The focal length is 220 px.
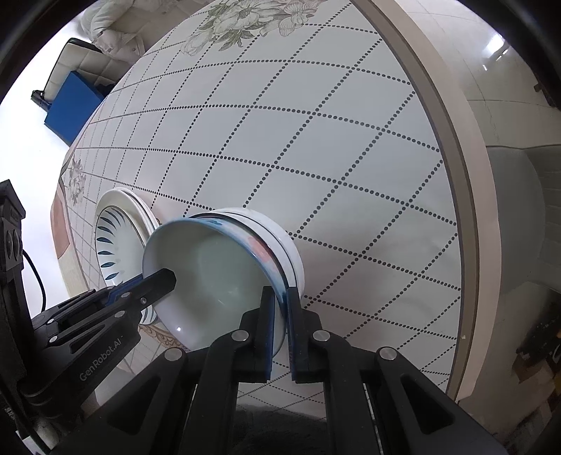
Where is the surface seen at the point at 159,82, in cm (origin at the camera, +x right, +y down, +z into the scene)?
(-16.8, -21.9, 21.0)

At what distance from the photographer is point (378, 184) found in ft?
0.538

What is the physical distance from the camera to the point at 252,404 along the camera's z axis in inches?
11.39

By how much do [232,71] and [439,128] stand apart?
0.694 ft

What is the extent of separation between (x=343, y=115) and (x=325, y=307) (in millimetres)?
181

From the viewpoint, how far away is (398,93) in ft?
0.447

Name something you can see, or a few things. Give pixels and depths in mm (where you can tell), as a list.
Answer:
- table [298, 139]: 177 mm
- blue box [73, 104]

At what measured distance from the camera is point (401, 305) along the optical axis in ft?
0.586

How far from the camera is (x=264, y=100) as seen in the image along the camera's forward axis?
177 mm

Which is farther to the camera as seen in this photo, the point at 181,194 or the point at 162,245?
the point at 181,194

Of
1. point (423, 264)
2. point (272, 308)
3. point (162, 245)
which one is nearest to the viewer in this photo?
point (272, 308)

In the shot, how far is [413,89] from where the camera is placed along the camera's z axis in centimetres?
12.9

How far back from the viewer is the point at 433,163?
142 mm

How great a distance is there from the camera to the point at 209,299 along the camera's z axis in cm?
16.6

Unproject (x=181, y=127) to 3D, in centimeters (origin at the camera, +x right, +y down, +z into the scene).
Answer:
(-11.5, -13.1, 21.3)

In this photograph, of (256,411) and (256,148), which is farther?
(256,411)

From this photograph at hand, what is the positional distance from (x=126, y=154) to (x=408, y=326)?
1.429 feet

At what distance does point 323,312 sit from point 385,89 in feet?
0.724
